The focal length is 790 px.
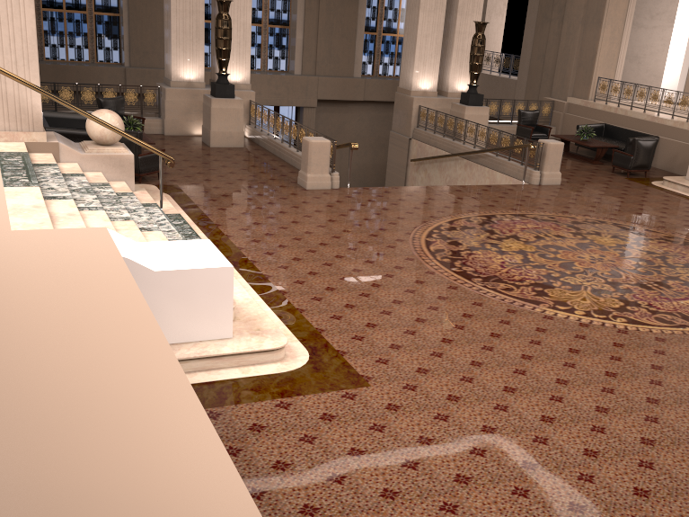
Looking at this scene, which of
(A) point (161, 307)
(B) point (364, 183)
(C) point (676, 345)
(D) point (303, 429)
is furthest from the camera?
(B) point (364, 183)

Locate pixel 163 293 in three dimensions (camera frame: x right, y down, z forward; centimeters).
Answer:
(-151, 30, 664)

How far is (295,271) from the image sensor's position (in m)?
9.36

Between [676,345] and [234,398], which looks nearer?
[234,398]

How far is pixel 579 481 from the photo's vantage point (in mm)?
5418

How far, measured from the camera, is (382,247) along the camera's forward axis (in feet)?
34.6

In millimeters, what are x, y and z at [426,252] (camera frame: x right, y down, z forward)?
(1088, -79, 10522)

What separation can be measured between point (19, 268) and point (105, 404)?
228cm

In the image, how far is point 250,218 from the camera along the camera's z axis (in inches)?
451

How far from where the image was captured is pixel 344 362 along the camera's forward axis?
7.03 m

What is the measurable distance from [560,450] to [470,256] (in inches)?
192

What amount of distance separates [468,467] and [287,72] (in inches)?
857

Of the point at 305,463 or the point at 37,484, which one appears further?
the point at 305,463

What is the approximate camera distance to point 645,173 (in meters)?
17.0

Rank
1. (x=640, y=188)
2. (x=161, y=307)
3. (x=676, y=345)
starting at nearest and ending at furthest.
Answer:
(x=161, y=307) → (x=676, y=345) → (x=640, y=188)

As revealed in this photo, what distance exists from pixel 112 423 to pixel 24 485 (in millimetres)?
600

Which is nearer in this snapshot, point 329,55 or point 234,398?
point 234,398

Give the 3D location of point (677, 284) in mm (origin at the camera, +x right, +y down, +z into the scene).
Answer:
(4266, 332, 9989)

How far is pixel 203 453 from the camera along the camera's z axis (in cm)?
369

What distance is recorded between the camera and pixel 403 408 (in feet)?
20.6

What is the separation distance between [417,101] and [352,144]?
21.1ft

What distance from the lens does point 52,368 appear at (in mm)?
4427

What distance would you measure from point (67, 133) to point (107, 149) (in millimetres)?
2581
